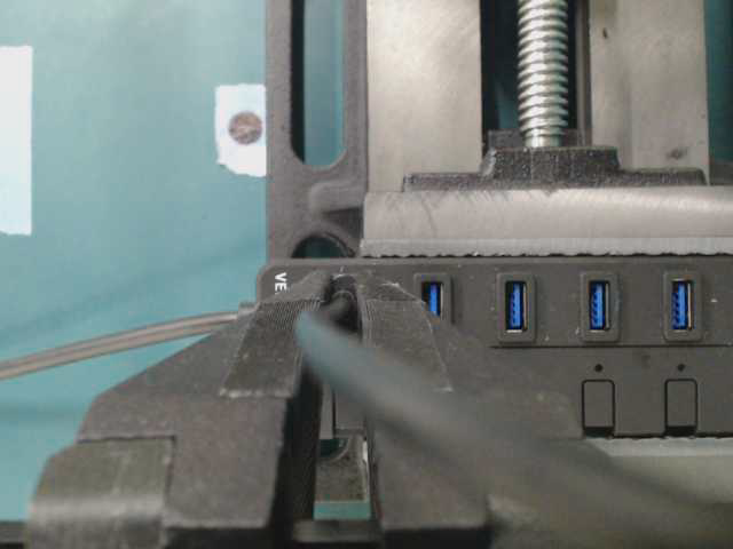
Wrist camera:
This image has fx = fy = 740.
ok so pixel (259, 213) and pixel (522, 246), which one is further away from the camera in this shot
pixel (259, 213)
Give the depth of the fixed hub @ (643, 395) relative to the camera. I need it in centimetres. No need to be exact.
18
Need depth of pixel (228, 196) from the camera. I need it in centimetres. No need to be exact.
24
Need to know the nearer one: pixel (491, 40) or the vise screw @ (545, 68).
vise screw @ (545, 68)
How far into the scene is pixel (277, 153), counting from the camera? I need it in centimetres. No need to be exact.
23
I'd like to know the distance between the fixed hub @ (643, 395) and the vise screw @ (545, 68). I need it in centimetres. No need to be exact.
9
